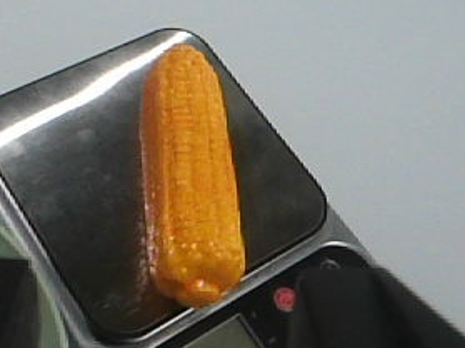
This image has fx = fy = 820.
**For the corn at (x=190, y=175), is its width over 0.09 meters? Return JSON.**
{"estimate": false}

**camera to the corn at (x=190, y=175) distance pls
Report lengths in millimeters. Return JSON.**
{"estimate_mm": 361}

